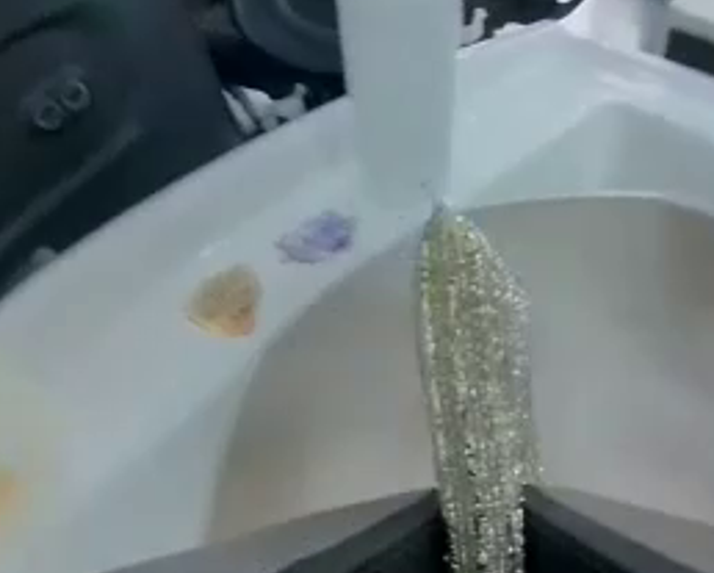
Q: Of the spot at pixel (297, 6) and the scrubber @ (477, 402), which sits deeper in the scene?
A: The spot at pixel (297, 6) is farther.
Q: what depth is the spot at pixel (161, 505) at
A: The depth is 6.4 inches.
Q: camera to the spot at pixel (469, 394) distance pls
A: Roughly 3.5 inches.
Q: Depth estimate for the spot at pixel (275, 4), please.
A: Roughly 19.4 inches from the viewpoint.
Q: Please determine how far apart the spot at pixel (469, 394) and the scrubber @ (477, 402) are.
A: Close to 0.1 inches.
Q: does the spot at pixel (648, 139) exceed 15 inches in distance from the camera
A: no
Q: Which object, the spot at pixel (410, 12) or the spot at pixel (571, 305), has more distance to the camera?
A: The spot at pixel (571, 305), it's more distant.
